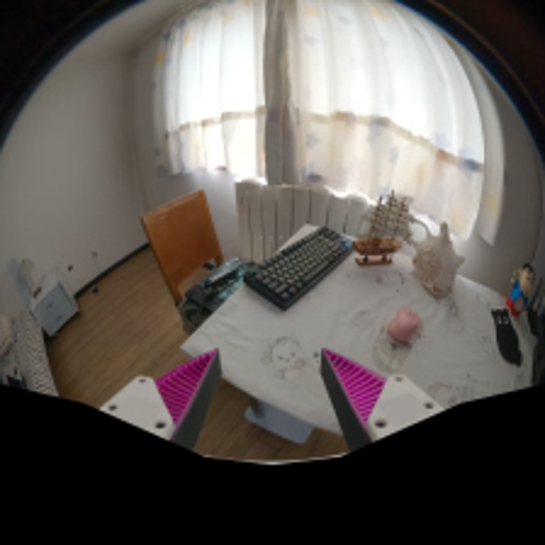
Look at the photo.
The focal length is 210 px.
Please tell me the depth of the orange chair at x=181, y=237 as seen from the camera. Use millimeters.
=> 856
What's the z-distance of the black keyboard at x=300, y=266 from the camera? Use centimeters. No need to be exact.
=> 54
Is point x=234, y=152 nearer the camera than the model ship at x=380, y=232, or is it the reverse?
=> model ship at x=380, y=232
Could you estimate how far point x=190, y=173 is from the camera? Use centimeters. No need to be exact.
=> 129
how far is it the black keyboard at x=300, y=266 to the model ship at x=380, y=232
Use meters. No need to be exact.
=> 0.25
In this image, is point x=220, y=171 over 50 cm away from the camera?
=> Yes
